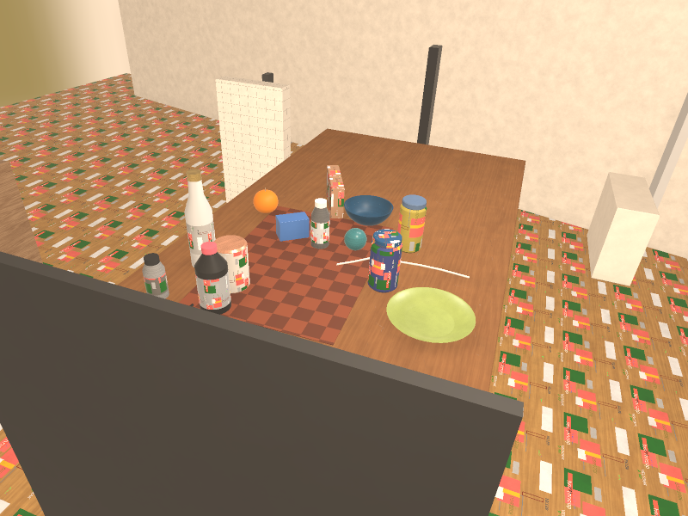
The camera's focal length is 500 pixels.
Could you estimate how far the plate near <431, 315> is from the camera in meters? 1.05
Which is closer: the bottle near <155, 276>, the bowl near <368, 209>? bottle
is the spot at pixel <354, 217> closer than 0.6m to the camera no
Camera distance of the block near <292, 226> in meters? 1.27
